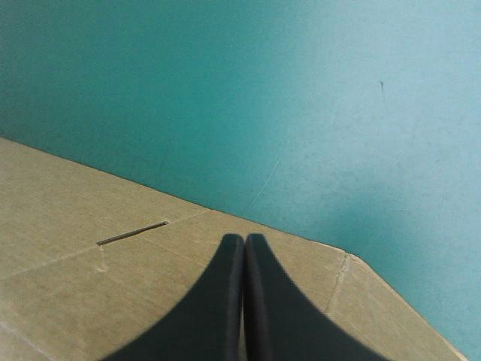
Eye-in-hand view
**Question:** For alignment with the teal-green cover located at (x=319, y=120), would you move the gripper left or right? Answer in a sentence.
**Answer:** To bring the tool in line with the teal-green cover, nudge it right.

**Question:** What advance is still needed to bring the fingertips level with the teal-green cover? Round it. Answer in a sentence.
**Answer:** In the gripper's forward direction, the gap from the tips to the teal-green cover measures 6 inches.

